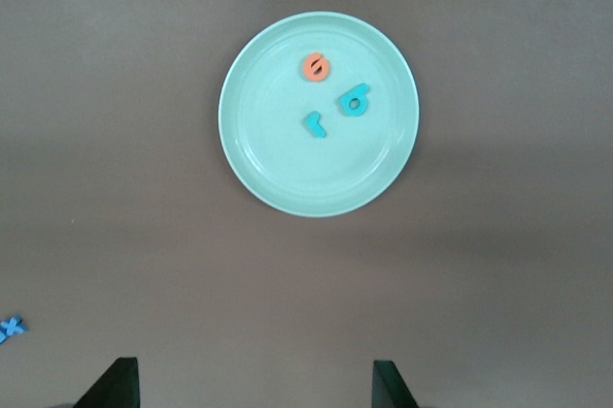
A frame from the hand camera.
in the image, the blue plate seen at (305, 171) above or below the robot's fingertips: above
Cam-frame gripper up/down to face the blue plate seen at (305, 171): up
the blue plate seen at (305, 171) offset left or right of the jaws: right by 35 mm
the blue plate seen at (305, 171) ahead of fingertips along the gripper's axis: 282 mm
